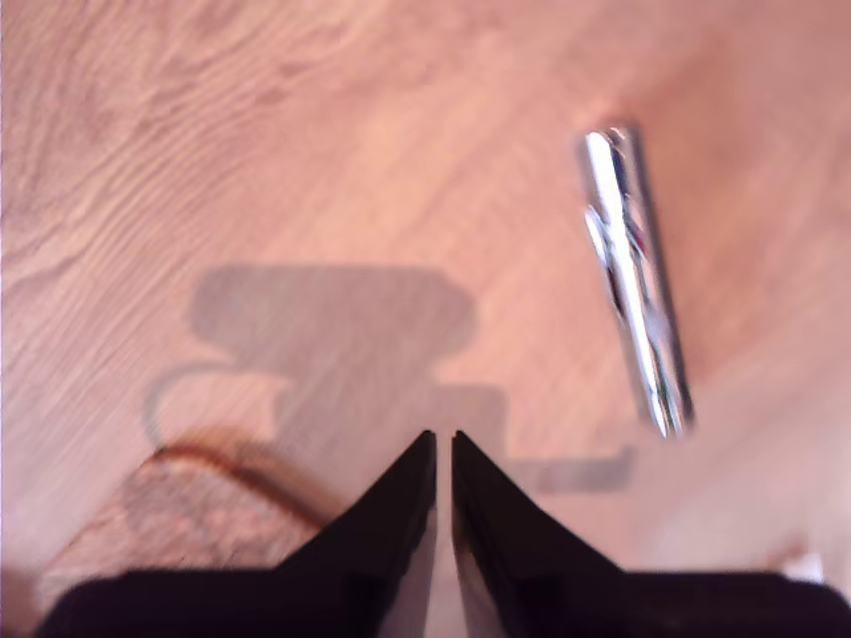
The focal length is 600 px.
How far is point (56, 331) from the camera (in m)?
0.196
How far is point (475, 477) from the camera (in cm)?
10.5
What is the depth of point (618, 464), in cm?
24.4
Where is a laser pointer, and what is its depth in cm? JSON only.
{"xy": [634, 294], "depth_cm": 21.0}
